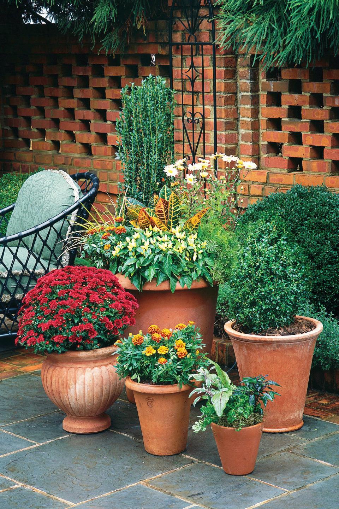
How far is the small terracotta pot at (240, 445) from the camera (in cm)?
516.4
